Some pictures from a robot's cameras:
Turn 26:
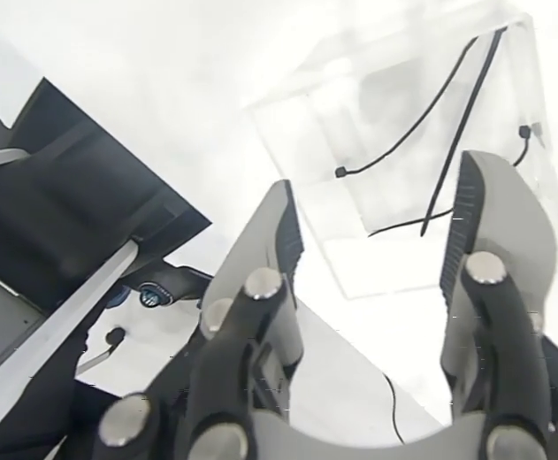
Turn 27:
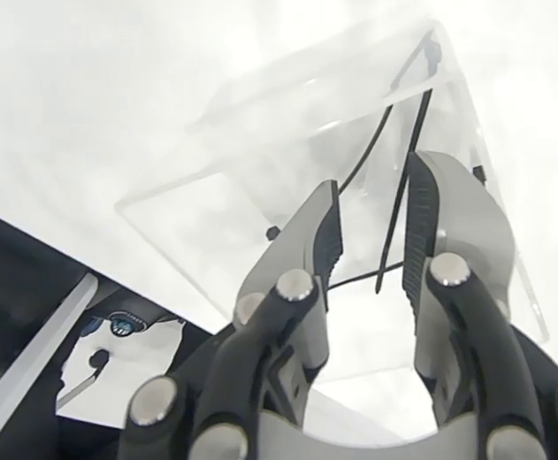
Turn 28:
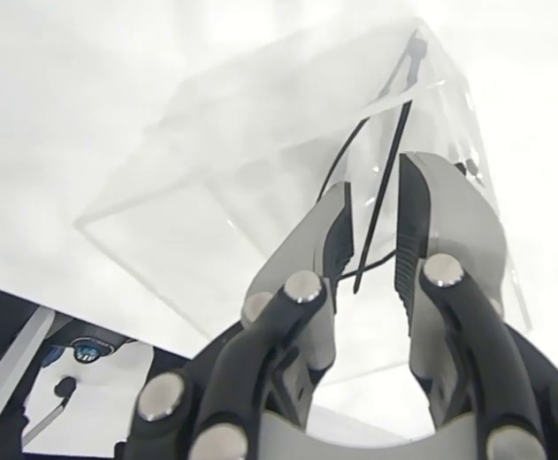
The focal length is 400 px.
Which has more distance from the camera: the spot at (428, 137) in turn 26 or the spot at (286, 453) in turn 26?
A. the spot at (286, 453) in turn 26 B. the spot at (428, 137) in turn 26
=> B. the spot at (428, 137) in turn 26
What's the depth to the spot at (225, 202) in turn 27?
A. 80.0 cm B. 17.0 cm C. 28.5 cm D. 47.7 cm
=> B. 17.0 cm
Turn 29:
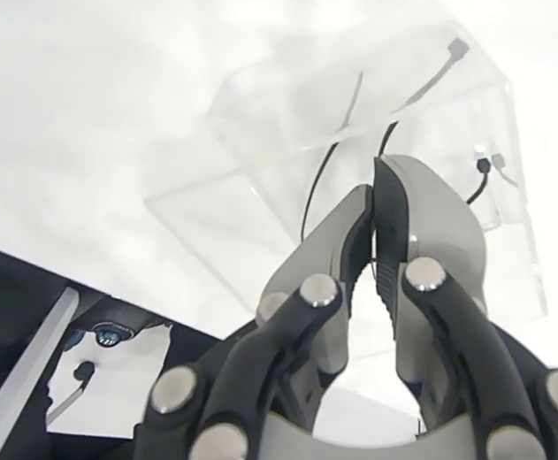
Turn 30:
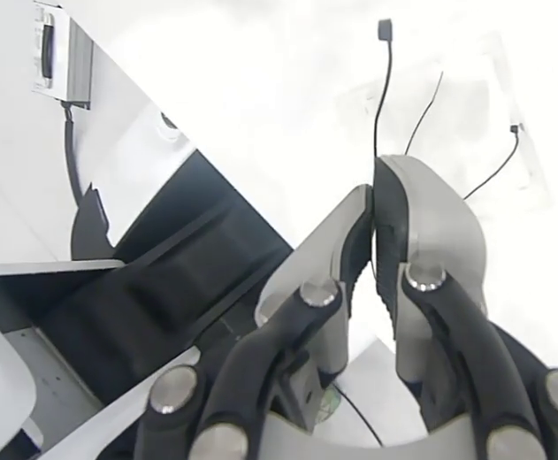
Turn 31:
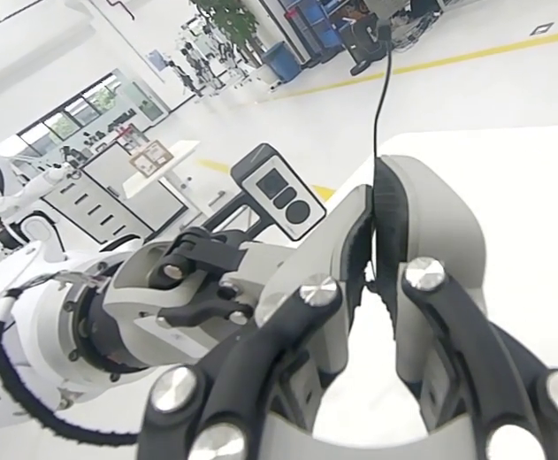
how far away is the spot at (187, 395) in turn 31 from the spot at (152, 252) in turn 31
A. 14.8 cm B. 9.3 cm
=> A. 14.8 cm
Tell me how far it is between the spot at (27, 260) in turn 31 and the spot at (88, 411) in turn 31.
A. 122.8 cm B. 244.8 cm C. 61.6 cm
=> B. 244.8 cm
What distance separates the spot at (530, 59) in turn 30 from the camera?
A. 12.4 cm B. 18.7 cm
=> B. 18.7 cm
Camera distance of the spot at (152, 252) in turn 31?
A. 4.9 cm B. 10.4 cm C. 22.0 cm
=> C. 22.0 cm
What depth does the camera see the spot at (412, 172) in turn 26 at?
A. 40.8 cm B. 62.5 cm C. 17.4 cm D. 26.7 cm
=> C. 17.4 cm
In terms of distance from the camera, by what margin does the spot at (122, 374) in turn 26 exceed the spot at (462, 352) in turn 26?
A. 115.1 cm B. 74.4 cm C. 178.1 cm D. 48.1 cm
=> C. 178.1 cm
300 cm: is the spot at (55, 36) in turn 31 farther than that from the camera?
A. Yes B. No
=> A. Yes
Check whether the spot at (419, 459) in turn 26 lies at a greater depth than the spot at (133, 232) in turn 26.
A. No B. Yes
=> A. No
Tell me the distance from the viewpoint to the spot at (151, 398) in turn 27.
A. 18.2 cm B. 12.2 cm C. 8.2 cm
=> C. 8.2 cm
